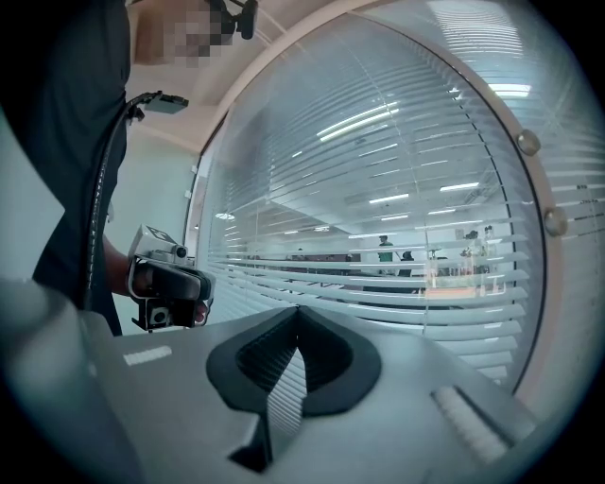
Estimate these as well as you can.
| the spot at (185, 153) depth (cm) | 123.9 |
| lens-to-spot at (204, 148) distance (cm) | 129.7 |
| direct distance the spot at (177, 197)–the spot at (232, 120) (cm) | 106.1 |
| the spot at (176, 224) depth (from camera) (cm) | 118.2 |
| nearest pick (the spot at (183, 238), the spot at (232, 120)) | spot at (232, 120) |
